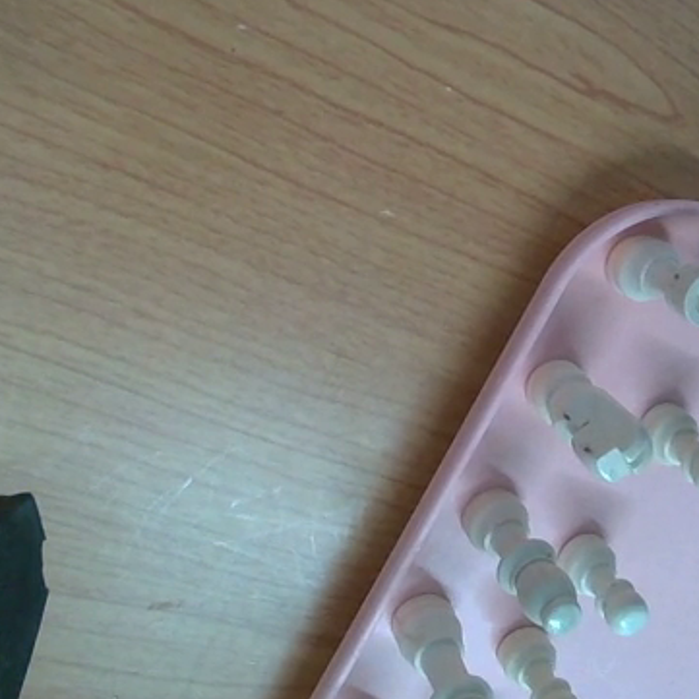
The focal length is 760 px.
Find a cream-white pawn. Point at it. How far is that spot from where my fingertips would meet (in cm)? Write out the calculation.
Where the fingertips would meet: pixel (389, 542), depth ≈ 9.5 cm
Cream-white pawn: pixel (496, 517), depth ≈ 19.5 cm
Forward = object depth - fingertip depth = 19.5 - 9.5 = 10.0 cm
Right of the fingertips ≈ 2.8 cm
Down from the fingertips ≈ 3.0 cm
Distance = √(forward² + right² + down²) = √(10.0² + 2.8² + 3.0²) = 10.8 cm
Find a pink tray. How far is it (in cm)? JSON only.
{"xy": [682, 672], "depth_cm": 24.3}
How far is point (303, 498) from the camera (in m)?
0.192
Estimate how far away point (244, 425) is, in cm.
18.2
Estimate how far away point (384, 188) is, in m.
0.175
